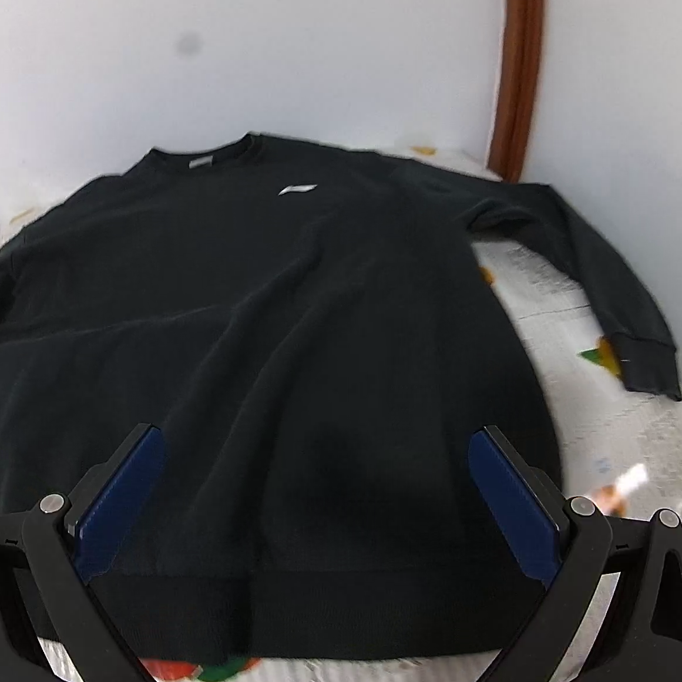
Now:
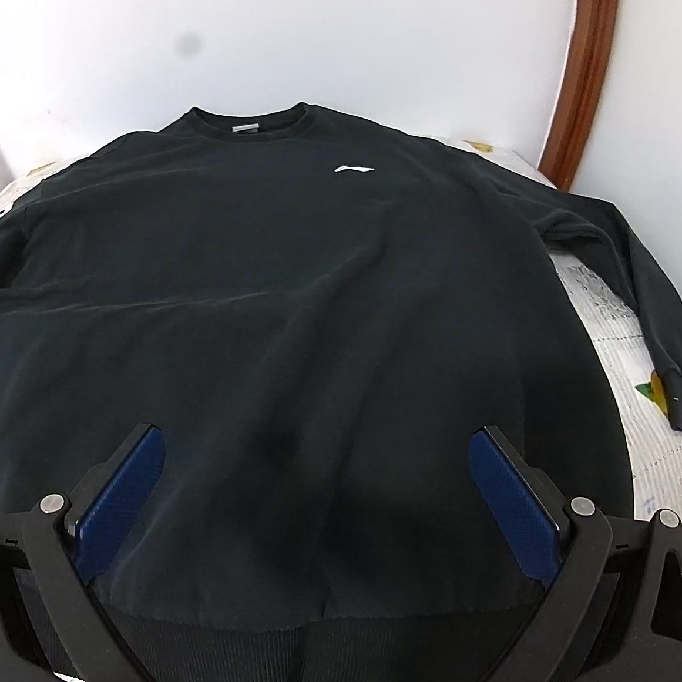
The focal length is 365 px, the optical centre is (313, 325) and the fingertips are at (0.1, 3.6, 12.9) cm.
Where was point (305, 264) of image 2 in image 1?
[248, 278]
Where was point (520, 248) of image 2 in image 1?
[444, 241]
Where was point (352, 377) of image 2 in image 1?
[284, 368]
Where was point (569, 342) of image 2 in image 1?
[489, 318]
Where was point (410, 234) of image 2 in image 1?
[342, 241]
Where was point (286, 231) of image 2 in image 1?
[233, 251]
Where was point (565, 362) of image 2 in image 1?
[485, 337]
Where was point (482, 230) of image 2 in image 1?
[409, 229]
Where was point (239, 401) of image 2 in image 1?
[190, 396]
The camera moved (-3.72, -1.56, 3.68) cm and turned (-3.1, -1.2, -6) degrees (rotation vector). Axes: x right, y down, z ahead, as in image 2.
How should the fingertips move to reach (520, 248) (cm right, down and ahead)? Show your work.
Match in image 1: (444, 241)
Lens distortion: too large to triangulate
Depth by eye ≈ 25.5 cm
Right of the camera ≈ 16.7 cm
Down from the camera ≈ -6.2 cm
From the fingertips = (right, down, depth) − fingertips = (16.7, -6.2, 25.5) − (0.1, 3.6, 12.9) = (16.6, -9.8, 12.6) cm
Would the fingertips close on that exact spot? no
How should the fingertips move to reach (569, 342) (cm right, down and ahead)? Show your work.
Match in image 1: (489, 318)
Lens distortion: too large to triangulate
Depth by eye ≈ 19.3 cm
Right of the camera ≈ 16.5 cm
Down from the camera ≈ 1.1 cm
From the fingertips = (right, down, depth) − fingertips = (16.5, 1.1, 19.3) − (0.1, 3.6, 12.9) = (16.4, -2.5, 6.4) cm
Would the fingertips close on that exact spot? no
